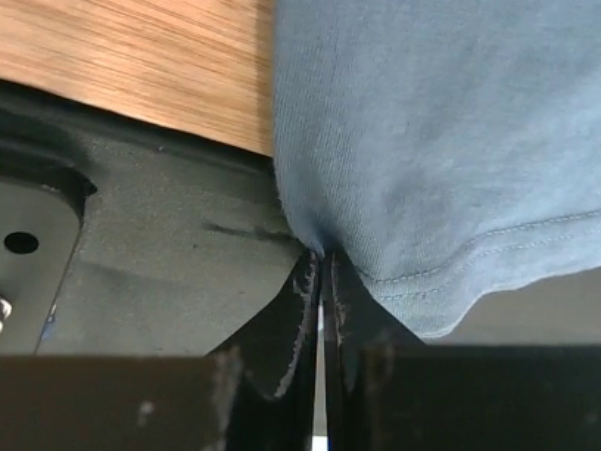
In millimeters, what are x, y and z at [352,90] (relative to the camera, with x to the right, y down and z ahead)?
(11, -28, 119)

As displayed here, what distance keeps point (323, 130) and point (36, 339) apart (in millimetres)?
86

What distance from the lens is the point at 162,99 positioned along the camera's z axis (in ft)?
0.370

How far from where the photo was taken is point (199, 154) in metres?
0.123

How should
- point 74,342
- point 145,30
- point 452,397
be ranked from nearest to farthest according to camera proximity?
point 452,397 → point 145,30 → point 74,342

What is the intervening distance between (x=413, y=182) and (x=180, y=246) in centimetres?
5.8

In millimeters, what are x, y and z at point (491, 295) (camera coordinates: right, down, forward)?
(62, 23, 186)

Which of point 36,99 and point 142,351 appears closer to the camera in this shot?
point 36,99

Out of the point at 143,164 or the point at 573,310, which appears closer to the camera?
the point at 143,164

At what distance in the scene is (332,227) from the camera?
0.464 feet

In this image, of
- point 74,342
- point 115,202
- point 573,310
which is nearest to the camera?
point 115,202

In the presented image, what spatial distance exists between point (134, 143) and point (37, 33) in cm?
2.7

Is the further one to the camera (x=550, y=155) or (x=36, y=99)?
(x=550, y=155)

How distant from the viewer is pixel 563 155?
144 mm

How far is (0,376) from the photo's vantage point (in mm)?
35

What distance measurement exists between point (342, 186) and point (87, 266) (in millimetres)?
63

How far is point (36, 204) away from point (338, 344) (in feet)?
0.226

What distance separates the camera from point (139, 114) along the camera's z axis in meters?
0.114

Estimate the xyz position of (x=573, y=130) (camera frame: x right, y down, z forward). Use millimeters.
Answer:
(68, -24, 138)

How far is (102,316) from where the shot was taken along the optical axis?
0.153 meters

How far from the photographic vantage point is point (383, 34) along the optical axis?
11.3 centimetres

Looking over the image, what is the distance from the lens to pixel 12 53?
101 mm

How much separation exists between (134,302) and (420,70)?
0.091 meters
